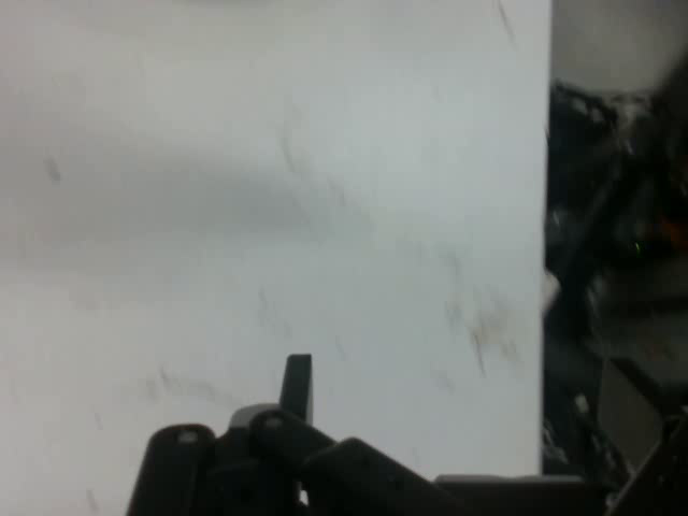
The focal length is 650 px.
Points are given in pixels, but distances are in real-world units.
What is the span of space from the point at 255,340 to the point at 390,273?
3.24 inches

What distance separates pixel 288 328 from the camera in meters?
0.339

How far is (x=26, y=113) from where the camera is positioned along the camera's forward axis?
321mm

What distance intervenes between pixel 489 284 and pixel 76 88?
0.243m

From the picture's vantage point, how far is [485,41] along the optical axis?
0.397 meters

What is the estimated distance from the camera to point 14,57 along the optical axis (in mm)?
323

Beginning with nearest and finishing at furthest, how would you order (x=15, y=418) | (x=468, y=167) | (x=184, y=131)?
(x=15, y=418), (x=184, y=131), (x=468, y=167)

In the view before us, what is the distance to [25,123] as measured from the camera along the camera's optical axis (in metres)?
0.320

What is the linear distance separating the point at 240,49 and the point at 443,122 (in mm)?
122

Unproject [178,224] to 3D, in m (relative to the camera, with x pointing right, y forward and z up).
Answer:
(-0.084, 0.332, 0.017)

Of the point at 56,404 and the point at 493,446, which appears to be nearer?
the point at 56,404

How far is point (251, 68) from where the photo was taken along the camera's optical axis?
0.355 meters

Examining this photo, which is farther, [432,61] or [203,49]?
[432,61]

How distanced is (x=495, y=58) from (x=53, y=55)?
24.7 centimetres

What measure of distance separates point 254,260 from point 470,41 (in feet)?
0.619

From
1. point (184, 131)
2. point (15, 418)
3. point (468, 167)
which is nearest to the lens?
point (15, 418)

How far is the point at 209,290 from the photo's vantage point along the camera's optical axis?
0.331 metres

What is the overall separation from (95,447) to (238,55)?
213mm

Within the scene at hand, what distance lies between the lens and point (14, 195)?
0.314 m

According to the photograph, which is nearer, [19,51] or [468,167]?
[19,51]

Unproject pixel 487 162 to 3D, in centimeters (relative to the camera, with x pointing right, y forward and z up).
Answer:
(8.4, 38.4, 5.6)

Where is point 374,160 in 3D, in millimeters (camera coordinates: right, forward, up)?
(17, 365, 54)

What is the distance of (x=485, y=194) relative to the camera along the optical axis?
380 mm
